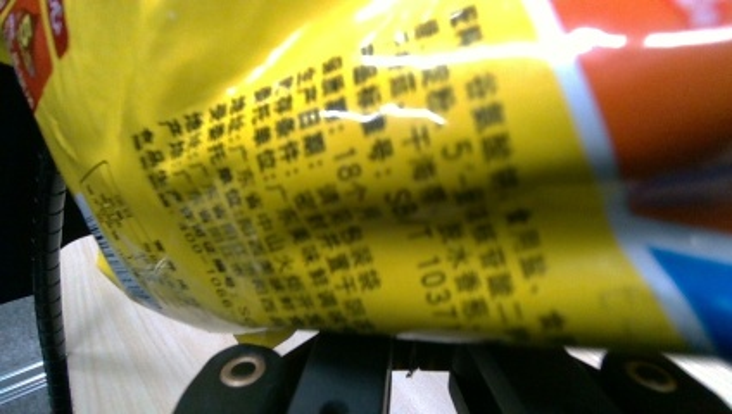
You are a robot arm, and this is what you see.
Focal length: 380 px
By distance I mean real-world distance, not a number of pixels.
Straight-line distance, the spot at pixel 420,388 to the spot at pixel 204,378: 0.181 m.
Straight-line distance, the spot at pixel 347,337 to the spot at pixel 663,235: 0.051 m.
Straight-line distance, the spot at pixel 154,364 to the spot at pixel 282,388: 0.201 m.
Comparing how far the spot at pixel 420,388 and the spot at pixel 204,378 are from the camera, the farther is the spot at pixel 420,388.
